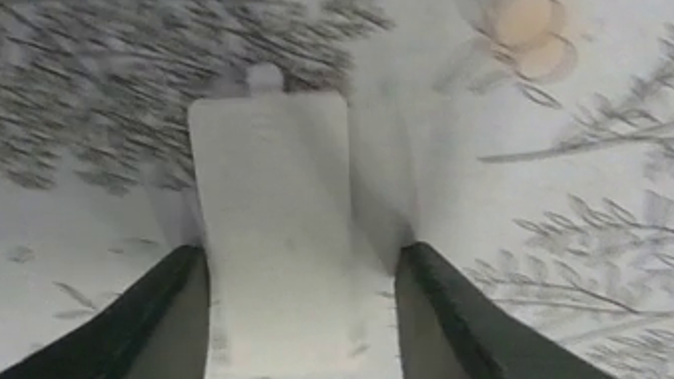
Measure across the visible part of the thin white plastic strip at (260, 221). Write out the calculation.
Actual size ≈ 2.5 cm
Edges: (203, 225), (351, 216)
Size in the image = √((351 - 203)² + (225 - 216)²) = 148 px
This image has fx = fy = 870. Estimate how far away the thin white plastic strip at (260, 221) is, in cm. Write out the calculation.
Depth = focal length · actual size / size in the image = 870 · 2.5 / 148 = 14.7 cm
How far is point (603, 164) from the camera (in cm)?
14.1
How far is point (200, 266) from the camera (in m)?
0.13
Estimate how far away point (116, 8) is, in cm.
12.2
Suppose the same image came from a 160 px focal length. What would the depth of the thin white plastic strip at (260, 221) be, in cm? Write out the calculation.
Depth = focal length · actual size / size in the image = 160 · 2.5 / 148 = 2.7 cm
